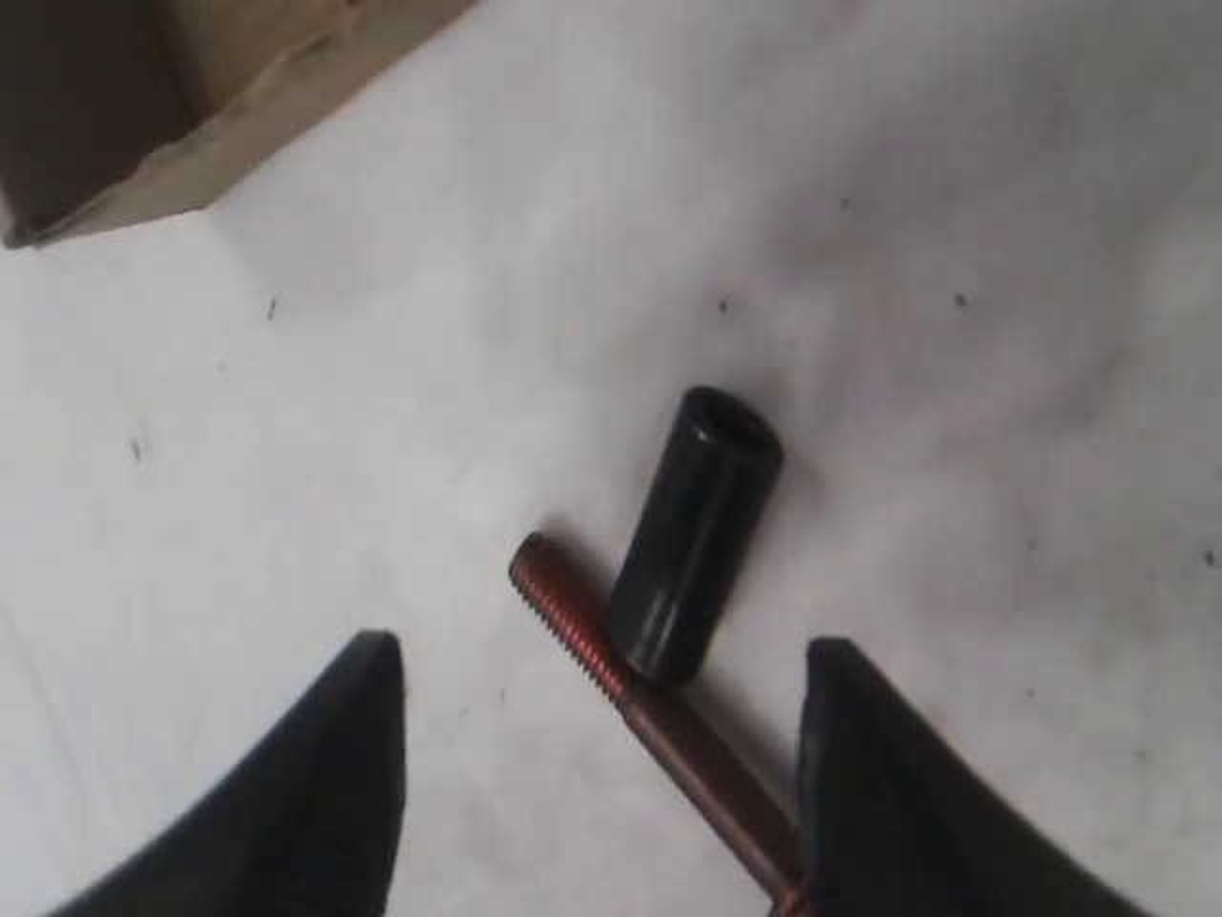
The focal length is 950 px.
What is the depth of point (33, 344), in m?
0.208
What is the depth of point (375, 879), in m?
0.107
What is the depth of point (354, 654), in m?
0.111
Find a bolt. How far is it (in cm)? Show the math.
Pixel: (711, 774)
Edges: (644, 745), (690, 708)
Size in the image = √((690 - 644)² + (745 - 708)²) = 59 px
Real size ≈ 1.0 cm
Depth = focal length × real size / size in the image = 950 × 1.0 / 59 = 16.1 cm
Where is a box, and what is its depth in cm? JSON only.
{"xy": [138, 104], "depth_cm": 18.2}
